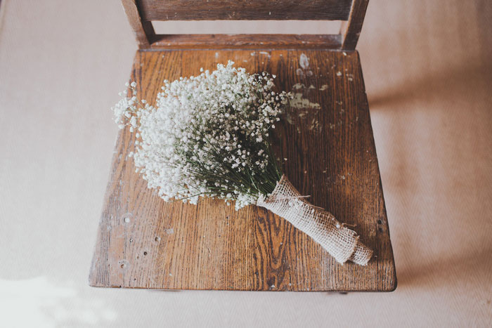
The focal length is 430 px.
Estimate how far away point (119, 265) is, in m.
0.552
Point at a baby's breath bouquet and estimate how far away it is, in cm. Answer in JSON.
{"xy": [225, 149], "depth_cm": 52.4}
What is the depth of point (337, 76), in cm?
62.2
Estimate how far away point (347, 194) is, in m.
0.568
